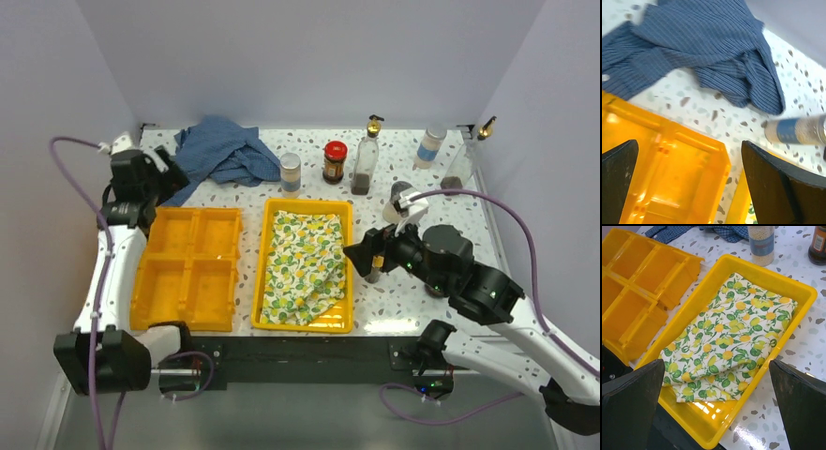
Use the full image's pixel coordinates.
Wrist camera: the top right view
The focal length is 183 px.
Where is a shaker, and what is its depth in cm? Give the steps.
Position in the image: (803, 131)
Edge pixels: (803, 144), (805, 116)
Size in pixels = √((805 − 803)² + (144 − 116)²) = 28 px
Actual size ≈ 5.6 cm
Distance from the camera = focal length × actual size ÷ size in pixels = 183 × 5.6 ÷ 28 = 36.6 cm
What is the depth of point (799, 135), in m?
0.356
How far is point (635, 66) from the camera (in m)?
0.342
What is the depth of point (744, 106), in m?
0.431
